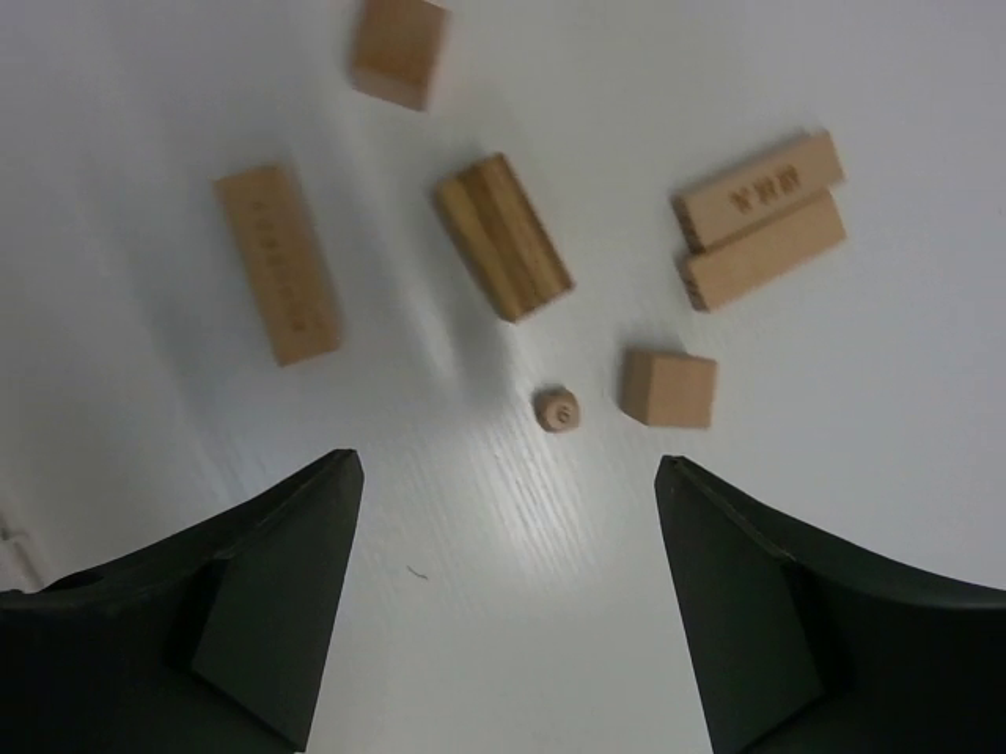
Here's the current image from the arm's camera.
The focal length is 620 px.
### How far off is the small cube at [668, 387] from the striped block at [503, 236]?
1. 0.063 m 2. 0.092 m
2.

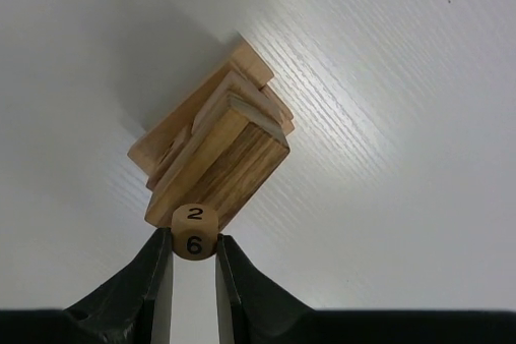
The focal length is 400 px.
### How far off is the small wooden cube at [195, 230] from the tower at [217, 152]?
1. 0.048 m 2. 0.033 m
2.

